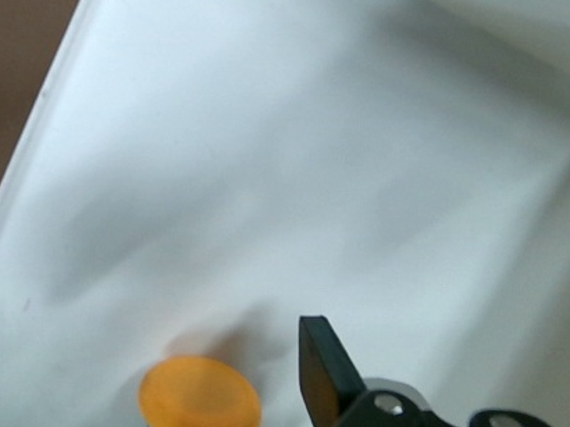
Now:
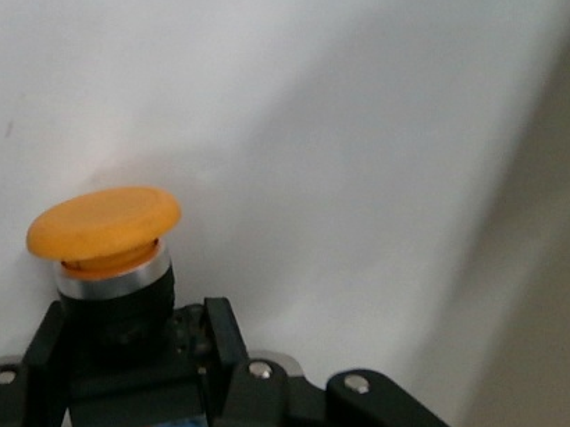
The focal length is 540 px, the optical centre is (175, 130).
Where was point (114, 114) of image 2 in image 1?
[120, 295]
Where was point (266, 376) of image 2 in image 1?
on the gripper
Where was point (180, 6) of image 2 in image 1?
[185, 211]
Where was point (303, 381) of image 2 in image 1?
on the gripper
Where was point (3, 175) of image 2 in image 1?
[19, 339]
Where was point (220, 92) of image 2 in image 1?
[213, 282]
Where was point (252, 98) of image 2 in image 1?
[241, 288]
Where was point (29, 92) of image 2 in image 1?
[48, 273]
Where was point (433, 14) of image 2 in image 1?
[404, 228]
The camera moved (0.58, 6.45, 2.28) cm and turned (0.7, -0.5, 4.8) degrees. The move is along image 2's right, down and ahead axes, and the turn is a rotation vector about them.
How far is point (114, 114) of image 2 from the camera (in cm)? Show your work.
Match in image 1: (120, 295)
Lens distortion: small
Without the rotation = (120, 295) rotated by (-0.7, 0.5, -4.8) degrees = (139, 306)
Disparity in y = 306 - 114 = 192 px
Pixels from centre = 306 - 130 = 176 px
Depth = (focal length · move down - pixels from centre · move ahead) / disparity = (540 · 6.45 - 176 · 2.28) / 192 = (3483 - 401.28) / 192 = 3081.72 / 192 = 16.1 cm
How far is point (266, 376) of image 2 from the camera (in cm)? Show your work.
Match in image 1: it moves with the camera, so can't triangulate
Depth ≈ 11.4 cm
